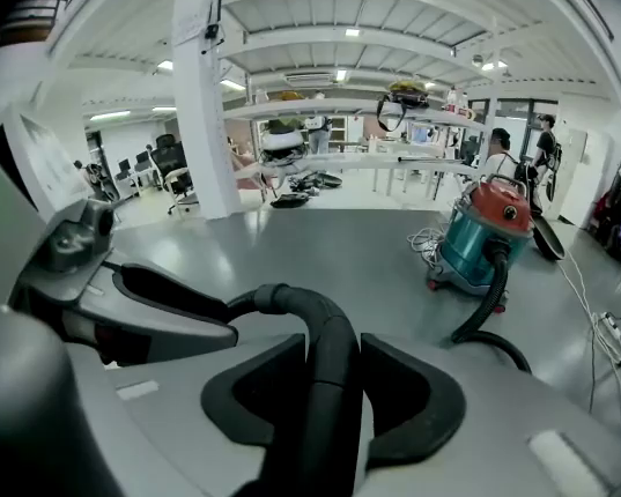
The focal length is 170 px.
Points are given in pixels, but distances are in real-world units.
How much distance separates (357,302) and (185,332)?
0.603m

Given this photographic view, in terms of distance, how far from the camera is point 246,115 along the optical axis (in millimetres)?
991

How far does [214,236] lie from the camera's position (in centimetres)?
109.0

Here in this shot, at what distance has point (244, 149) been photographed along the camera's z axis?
5.652 metres

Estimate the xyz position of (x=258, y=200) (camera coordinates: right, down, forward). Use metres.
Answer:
(-0.590, -0.535, 1.914)

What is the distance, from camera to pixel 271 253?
2.921 feet

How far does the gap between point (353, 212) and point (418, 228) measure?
0.461 metres

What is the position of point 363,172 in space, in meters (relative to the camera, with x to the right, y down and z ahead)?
(1.200, -1.761, 3.710)

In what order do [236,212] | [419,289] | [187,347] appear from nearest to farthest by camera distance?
[187,347]
[419,289]
[236,212]

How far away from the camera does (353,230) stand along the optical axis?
1.012 meters

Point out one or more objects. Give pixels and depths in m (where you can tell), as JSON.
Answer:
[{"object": "vacuum hose", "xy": [331, 334]}, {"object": "vacuum cleaner", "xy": [482, 242], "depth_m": 0.421}]

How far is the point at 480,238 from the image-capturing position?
1.394 feet

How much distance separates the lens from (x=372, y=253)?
82.5cm

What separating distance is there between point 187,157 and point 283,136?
684mm

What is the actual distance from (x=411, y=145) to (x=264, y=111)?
145.1cm

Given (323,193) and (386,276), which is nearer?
(386,276)

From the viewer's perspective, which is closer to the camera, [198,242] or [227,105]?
[198,242]

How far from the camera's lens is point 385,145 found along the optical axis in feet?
5.385
